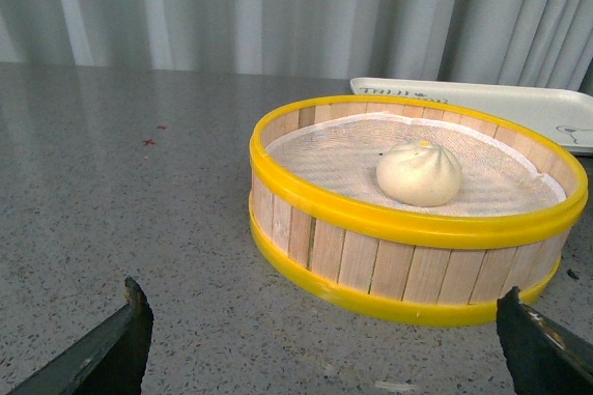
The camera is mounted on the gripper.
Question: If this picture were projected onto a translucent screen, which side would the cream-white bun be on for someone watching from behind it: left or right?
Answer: Left

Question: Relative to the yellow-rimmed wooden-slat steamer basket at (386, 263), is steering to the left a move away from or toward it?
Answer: Away from

